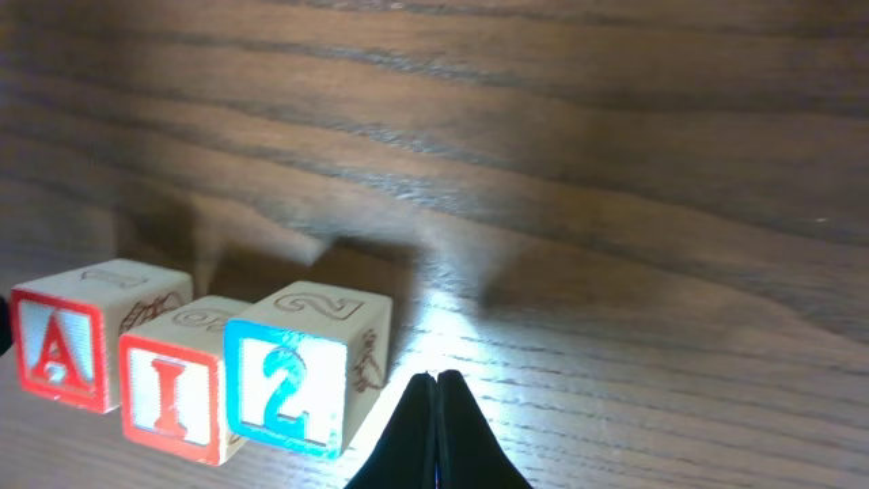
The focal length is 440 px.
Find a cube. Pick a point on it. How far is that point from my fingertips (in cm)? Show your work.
Where the fingertips would meet: pixel (429, 404), depth ≈ 9.5 cm
Cube: pixel (306, 341), depth ≈ 9.3 cm
Ahead = object depth − fingertip depth = 9.3 − 9.5 = -0.2 cm
Right of the fingertips ≈ -2.6 cm
Down from the fingertips ≈ -1.4 cm
Distance = √(ahead² + right² + down²) = √((-0.2)² + (-2.6)² + (-1.4)²) = 3.0 cm
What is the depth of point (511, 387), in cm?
11.7
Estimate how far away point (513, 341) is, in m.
0.11
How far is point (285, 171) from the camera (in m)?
0.12
